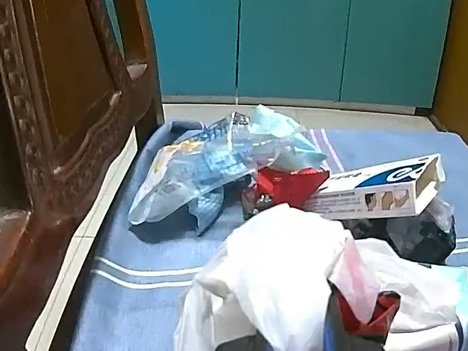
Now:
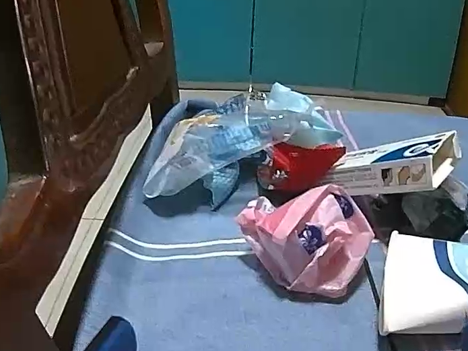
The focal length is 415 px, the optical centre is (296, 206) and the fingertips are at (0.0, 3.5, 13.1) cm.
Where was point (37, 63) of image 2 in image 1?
[18, 97]
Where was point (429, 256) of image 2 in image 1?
[413, 281]
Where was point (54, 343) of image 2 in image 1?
out of view
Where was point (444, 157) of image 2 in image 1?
[427, 181]
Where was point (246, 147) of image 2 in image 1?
[231, 172]
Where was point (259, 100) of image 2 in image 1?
[242, 124]
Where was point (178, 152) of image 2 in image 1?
[162, 179]
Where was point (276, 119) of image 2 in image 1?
[259, 146]
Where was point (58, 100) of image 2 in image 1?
[41, 133]
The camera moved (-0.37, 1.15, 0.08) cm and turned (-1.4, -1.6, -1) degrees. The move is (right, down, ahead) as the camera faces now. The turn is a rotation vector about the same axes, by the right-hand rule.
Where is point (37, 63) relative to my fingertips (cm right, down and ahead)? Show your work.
Match in image 1: (18, 97)
Lens distortion: too large to triangulate
Depth by eye ≈ 18.3 cm
Right of the camera ≈ -14.0 cm
Down from the camera ≈ -7.7 cm
Offset = (right, down, depth) - fingertips = (-14.0, -7.7, 18.3) - (0.0, 3.5, 13.1) = (-14.0, -11.2, 5.2) cm
Would closing now pinch that exact spot? no
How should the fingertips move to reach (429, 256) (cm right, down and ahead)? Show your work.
Match in image 1: (413, 281)
Lens distortion: too large to triangulate
Depth by eye ≈ 25.2 cm
Right of the camera ≈ 8.4 cm
Down from the camera ≈ 3.2 cm
Offset = (right, down, depth) - fingertips = (8.4, 3.2, 25.2) - (0.0, 3.5, 13.1) = (8.4, -0.3, 12.1) cm
Would closing now pinch that exact spot? no
